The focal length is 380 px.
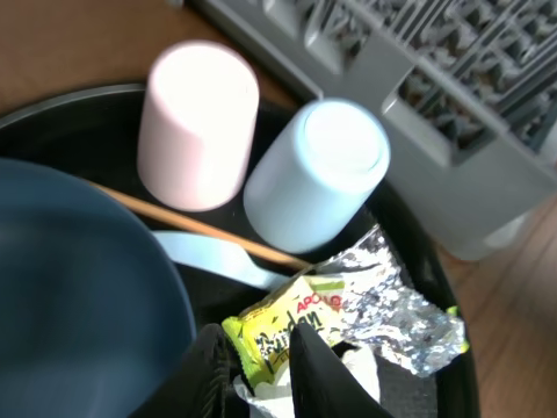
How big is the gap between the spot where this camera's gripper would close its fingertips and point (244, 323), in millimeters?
127

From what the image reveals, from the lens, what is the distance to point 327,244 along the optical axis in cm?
26.5

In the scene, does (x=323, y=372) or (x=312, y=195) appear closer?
(x=323, y=372)

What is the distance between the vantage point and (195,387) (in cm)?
6.9

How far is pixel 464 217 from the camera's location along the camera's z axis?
0.878 ft

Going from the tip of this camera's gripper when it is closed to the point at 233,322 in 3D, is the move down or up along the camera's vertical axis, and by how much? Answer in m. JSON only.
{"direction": "down", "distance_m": 0.031}

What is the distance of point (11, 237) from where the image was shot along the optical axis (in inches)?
7.74

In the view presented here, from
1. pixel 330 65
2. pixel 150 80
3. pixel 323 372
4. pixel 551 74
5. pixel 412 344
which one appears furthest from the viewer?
pixel 551 74

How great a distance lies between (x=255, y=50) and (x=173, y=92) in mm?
135

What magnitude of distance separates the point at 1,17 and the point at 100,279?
222 mm

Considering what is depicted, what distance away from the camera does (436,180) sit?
0.262 m

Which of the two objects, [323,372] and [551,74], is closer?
[323,372]

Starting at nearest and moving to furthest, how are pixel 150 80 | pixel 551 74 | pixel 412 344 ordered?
pixel 150 80, pixel 412 344, pixel 551 74

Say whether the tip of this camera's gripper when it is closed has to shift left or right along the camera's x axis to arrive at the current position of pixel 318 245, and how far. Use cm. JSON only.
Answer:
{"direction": "right", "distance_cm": 3.2}

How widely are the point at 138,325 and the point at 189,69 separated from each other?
0.455 ft

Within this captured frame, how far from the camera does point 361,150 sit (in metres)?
0.203

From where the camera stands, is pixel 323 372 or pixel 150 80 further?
pixel 150 80

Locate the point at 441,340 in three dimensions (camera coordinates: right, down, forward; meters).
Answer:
(0.099, 0.080, 0.233)

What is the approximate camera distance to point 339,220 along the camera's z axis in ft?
0.734

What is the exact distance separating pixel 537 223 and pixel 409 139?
0.583ft

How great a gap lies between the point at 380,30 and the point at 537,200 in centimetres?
13.7

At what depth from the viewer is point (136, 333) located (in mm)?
200

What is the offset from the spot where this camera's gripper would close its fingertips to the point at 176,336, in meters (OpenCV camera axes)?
(-0.045, 0.030, 0.092)

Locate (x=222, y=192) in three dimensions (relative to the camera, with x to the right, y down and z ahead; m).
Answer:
(-0.036, -0.011, 0.240)

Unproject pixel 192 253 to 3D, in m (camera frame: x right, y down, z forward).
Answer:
(-0.055, 0.029, 0.239)

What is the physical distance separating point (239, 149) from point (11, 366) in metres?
0.165

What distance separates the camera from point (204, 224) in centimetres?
24.9
